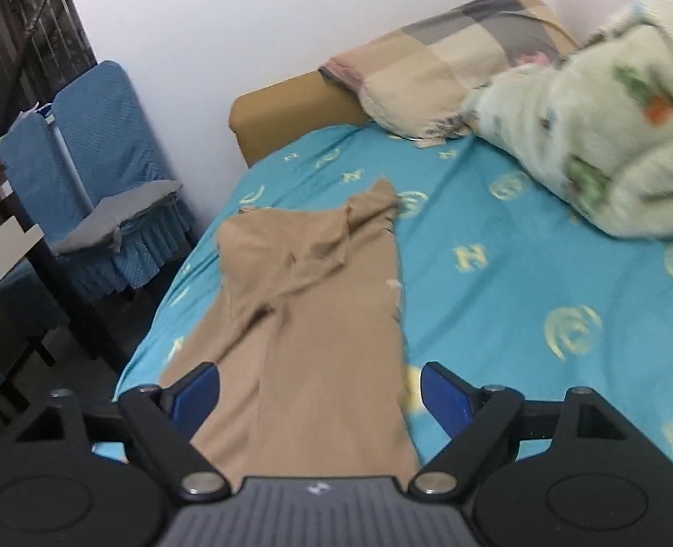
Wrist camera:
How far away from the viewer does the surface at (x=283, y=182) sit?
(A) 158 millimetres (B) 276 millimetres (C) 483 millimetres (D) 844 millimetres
D

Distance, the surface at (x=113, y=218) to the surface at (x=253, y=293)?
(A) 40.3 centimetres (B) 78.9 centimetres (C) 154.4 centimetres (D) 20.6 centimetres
B

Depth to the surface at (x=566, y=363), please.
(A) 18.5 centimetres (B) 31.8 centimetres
B

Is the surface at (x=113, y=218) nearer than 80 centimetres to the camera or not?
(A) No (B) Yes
A

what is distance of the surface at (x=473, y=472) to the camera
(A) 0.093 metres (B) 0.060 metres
B

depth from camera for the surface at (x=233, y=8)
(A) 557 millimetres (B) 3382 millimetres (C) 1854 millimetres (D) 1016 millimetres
D

